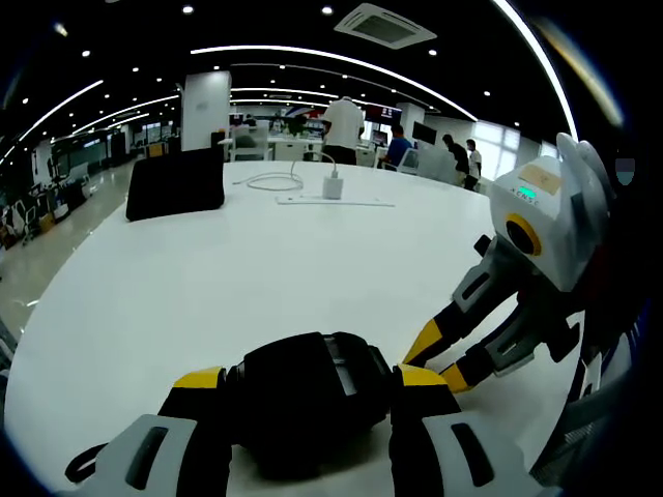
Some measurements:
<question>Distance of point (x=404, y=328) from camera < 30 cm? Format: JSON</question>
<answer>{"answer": true}</answer>
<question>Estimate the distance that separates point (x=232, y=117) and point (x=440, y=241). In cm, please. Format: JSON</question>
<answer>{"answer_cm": 619.6}</answer>
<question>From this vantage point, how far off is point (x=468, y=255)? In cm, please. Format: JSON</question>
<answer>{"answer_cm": 37.1}</answer>
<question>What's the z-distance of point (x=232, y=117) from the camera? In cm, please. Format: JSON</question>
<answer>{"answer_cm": 459.5}</answer>
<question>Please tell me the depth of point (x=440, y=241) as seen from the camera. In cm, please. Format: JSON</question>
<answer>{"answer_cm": 40.3}</answer>
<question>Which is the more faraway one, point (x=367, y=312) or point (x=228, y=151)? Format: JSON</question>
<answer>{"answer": "point (x=228, y=151)"}</answer>
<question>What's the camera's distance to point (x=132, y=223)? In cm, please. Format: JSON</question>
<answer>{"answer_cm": 33.1}</answer>
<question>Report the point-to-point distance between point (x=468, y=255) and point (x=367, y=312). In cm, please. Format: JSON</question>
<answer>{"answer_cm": 29.8}</answer>
